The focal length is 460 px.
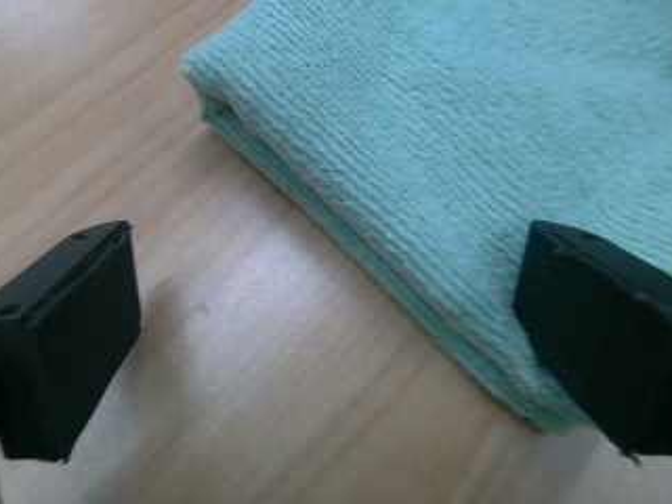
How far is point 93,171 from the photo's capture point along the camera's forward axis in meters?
0.115

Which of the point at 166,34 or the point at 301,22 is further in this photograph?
the point at 166,34

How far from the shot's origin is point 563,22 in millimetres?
121

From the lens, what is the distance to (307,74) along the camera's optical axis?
0.322 ft

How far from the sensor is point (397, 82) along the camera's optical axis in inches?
4.10

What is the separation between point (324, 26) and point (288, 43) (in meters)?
0.010

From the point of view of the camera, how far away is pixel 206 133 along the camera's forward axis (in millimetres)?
123

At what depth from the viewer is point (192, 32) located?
0.447 ft

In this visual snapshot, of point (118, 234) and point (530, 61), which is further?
point (530, 61)

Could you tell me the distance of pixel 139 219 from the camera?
11.1 centimetres

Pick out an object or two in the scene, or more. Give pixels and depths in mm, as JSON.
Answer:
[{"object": "cloth", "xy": [505, 158], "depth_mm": 102}]

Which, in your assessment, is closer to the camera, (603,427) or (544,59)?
(603,427)

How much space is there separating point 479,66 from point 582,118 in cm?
2.6

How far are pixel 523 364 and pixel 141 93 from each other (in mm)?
119

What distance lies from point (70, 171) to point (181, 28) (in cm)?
5.7

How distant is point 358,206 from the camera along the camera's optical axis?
9.5 cm

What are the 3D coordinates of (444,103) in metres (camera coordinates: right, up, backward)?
(0.024, 0.033, -0.104)

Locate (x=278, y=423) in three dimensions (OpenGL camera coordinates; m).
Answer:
(-0.012, -0.037, -0.096)
